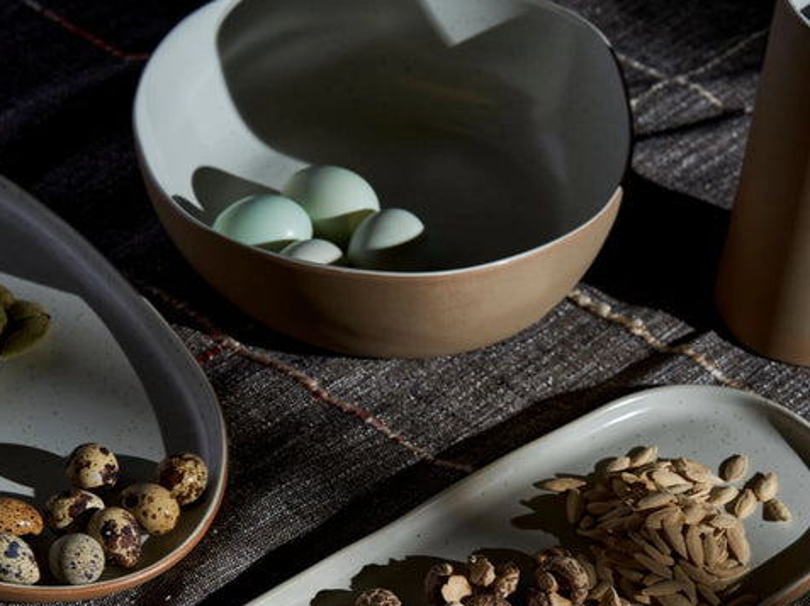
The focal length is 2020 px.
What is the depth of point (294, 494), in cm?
104.4
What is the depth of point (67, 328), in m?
1.088
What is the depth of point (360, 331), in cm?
104.7
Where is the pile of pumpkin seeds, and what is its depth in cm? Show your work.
Location: (671, 528)
Opposite edges: (542, 486), (749, 549)
Apparent size = √((749 - 542)² + (549 - 486)²) = 216 px
Actual size ≈ 10.6 cm
Distance = focal length · actual size / apparent size = 2020 · 10.6 / 216 = 99.1 cm
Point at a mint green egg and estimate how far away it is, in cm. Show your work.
Location: (264, 221)
Opposite edges: (214, 221), (311, 223)
Apparent size = √((311 - 214)² + (223 - 221)²) = 97 px
Actual size ≈ 5.1 cm
Distance = focal length · actual size / apparent size = 2020 · 5.1 / 97 = 106.2 cm
